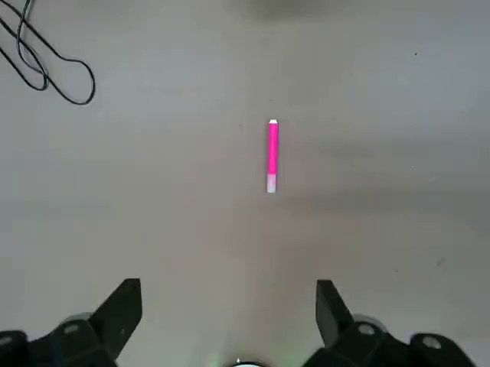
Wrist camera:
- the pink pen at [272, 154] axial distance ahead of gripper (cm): 39.9
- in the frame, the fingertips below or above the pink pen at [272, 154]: below
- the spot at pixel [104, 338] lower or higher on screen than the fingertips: lower
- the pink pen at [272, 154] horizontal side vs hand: right
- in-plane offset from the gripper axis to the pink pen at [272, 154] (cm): right: 4.9 and up: 6.1
